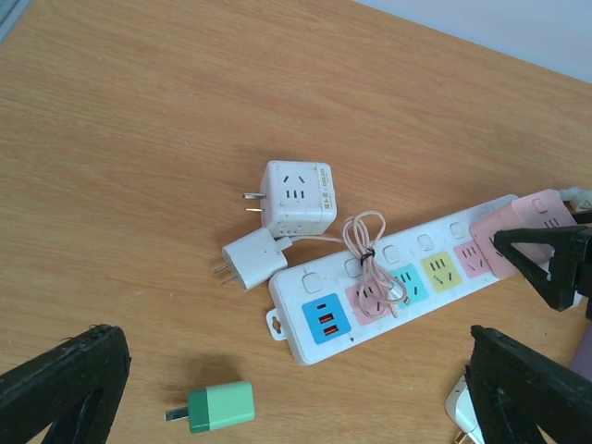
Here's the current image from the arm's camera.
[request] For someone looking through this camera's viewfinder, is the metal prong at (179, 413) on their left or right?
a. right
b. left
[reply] b
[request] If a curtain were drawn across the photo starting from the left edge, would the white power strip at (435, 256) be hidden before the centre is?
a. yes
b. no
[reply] b
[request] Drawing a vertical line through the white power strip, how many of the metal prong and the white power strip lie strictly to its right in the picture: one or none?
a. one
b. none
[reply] b
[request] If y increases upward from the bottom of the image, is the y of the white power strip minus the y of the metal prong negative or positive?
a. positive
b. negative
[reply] a
